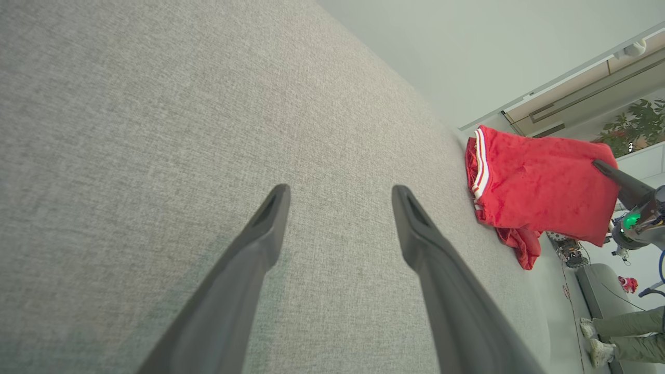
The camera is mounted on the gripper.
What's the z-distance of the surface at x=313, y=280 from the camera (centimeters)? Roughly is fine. 16 cm
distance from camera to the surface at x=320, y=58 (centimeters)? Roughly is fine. 24 cm
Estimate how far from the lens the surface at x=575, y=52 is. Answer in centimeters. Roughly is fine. 65 cm
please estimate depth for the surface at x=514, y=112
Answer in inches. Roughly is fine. 123 in
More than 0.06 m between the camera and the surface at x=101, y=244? Yes
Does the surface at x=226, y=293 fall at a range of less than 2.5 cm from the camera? No
